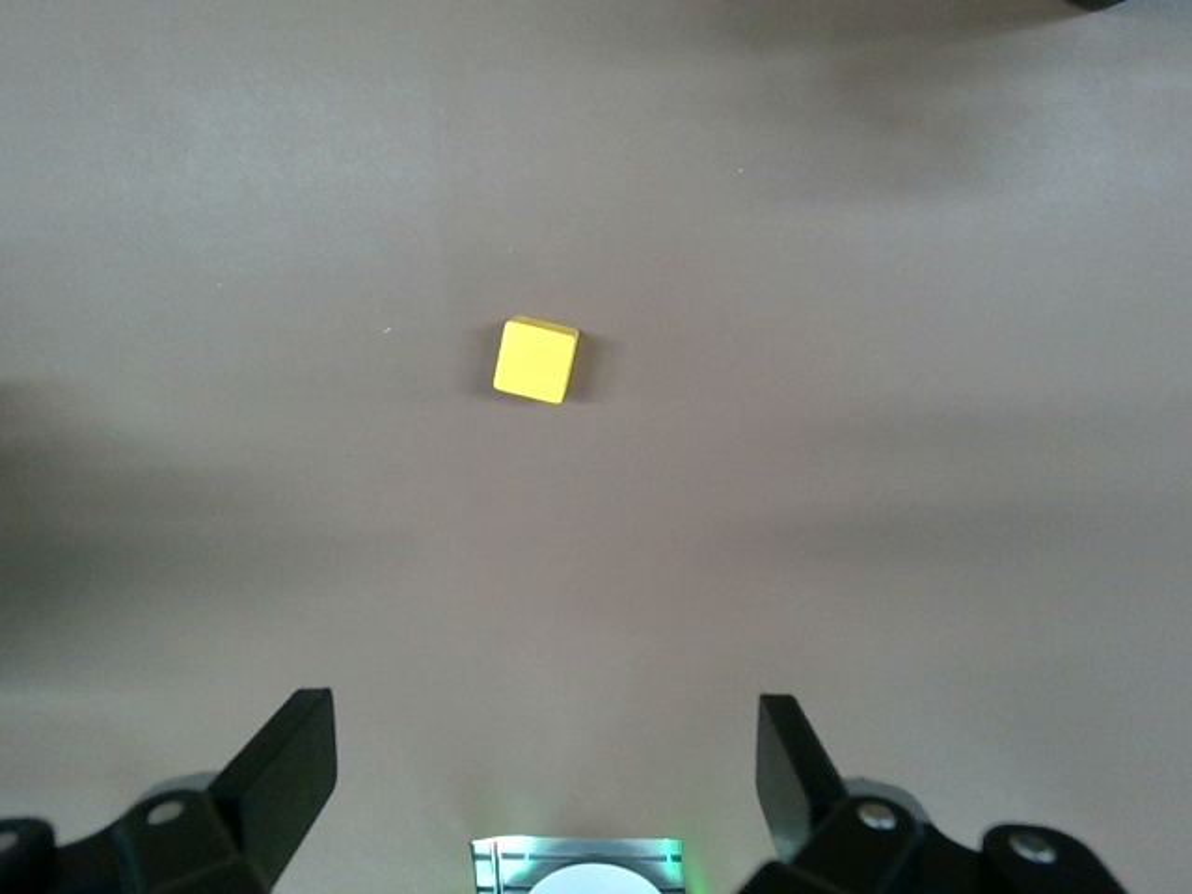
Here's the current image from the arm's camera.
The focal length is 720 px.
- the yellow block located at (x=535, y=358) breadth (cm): 5
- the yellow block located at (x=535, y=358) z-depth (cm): 51
